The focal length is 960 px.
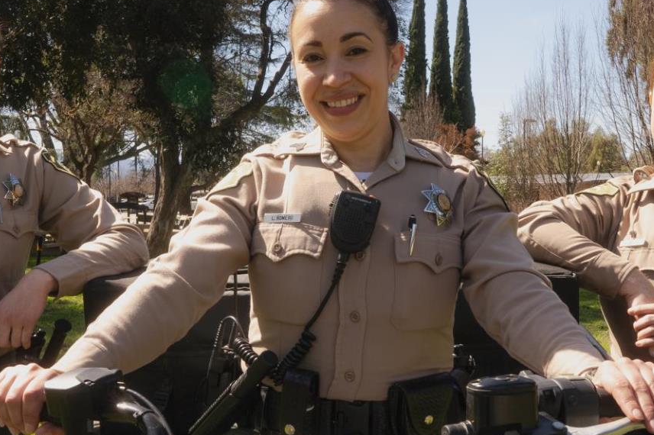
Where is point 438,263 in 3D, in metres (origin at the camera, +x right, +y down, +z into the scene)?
(0.28, 0.12, 2.41)

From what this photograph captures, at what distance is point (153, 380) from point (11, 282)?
1.98 feet

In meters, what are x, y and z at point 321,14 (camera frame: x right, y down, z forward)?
(-0.01, -0.50, 2.36)

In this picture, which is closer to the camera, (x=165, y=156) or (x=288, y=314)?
(x=288, y=314)

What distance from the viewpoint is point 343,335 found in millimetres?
2376

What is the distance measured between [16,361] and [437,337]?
134 centimetres

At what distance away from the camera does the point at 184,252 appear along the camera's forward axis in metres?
2.33

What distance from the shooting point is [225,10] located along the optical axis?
21.3 meters

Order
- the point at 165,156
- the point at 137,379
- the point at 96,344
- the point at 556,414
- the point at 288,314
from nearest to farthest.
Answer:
1. the point at 556,414
2. the point at 96,344
3. the point at 288,314
4. the point at 137,379
5. the point at 165,156

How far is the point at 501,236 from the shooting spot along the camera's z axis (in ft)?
8.04

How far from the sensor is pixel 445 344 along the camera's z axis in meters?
2.47

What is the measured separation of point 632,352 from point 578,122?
20330 millimetres

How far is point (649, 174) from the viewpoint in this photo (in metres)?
3.30

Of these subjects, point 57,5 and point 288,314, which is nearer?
point 288,314

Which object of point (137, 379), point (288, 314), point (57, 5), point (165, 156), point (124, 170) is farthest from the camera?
point (124, 170)

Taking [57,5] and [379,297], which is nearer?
[379,297]

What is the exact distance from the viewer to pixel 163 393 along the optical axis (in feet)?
9.67

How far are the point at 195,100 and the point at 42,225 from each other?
18936 mm

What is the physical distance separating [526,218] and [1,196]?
1712 mm

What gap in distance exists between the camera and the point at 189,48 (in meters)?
21.0

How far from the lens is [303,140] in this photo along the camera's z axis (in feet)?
8.73

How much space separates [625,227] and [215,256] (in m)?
1.47

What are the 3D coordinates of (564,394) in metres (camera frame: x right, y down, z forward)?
(0.42, 0.31, 1.69)
